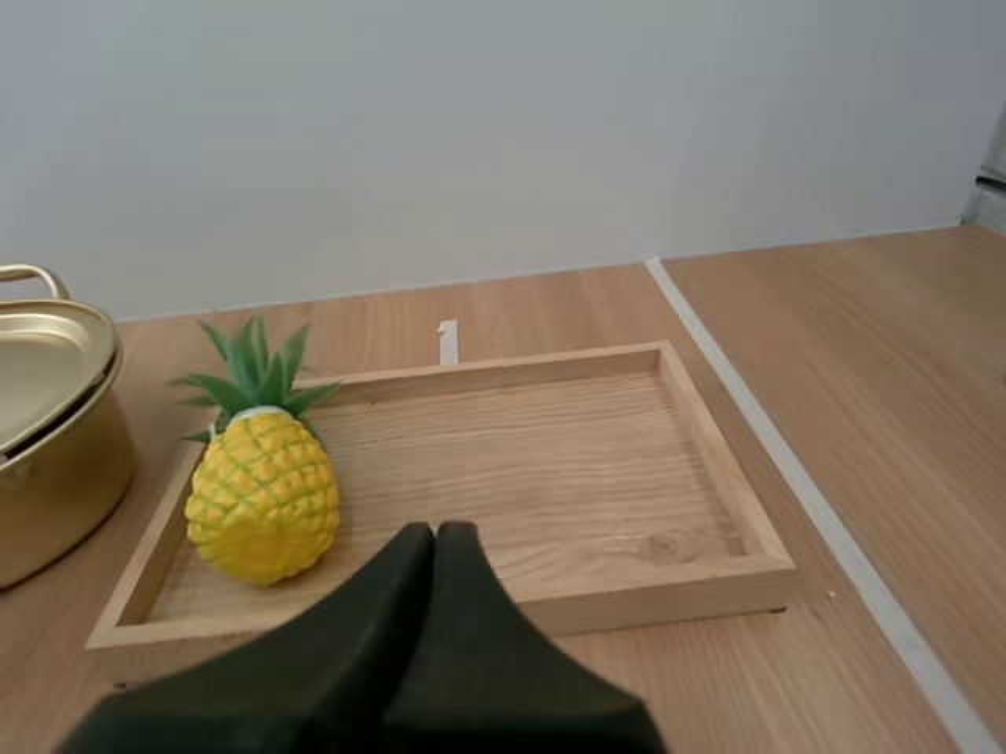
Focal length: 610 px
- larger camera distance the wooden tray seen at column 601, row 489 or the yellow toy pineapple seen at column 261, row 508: wooden tray
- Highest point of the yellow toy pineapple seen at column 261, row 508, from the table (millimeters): 71
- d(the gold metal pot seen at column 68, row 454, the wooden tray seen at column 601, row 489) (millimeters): 238
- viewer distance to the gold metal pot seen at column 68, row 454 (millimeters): 266
